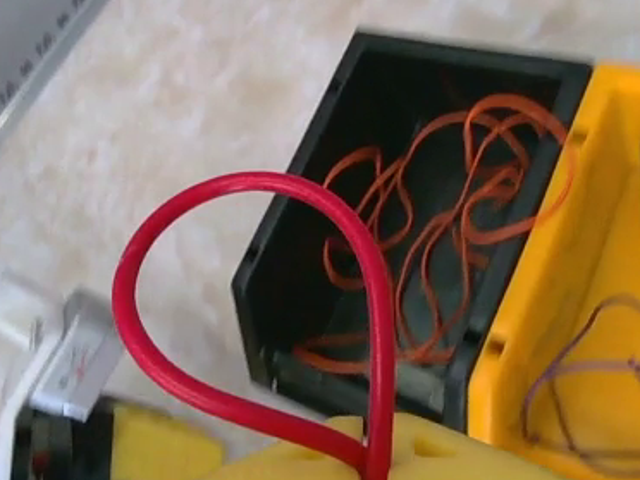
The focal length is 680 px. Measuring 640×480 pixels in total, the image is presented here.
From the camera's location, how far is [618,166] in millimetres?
288

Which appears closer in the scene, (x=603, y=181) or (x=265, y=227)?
(x=603, y=181)

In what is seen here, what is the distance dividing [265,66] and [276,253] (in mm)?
197

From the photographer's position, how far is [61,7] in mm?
668

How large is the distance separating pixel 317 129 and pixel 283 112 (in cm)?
12.7

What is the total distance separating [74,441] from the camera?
0.329 meters

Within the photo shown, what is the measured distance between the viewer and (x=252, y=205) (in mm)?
428

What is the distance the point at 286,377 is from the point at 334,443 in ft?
0.843

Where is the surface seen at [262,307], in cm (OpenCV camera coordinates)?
(-2.6, 3.1, 32.0)

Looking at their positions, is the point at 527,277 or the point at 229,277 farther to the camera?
the point at 229,277

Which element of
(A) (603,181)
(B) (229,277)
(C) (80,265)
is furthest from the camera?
(C) (80,265)

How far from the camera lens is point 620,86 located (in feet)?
0.845

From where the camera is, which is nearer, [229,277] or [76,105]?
[229,277]

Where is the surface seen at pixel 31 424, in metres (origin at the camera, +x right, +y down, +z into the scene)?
(-0.116, 0.074, 0.284)

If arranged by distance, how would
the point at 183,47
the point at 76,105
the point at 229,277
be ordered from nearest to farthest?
the point at 229,277 → the point at 183,47 → the point at 76,105

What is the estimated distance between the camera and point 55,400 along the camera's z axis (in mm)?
275

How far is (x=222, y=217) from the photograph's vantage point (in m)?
0.435

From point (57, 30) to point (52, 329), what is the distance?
493mm

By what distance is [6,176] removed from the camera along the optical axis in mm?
561

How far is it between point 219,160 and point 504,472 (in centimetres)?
39.9

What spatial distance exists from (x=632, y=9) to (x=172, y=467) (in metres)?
0.344

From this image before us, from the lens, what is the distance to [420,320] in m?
0.345

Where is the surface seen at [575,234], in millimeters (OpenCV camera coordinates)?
(103, -2, 268)
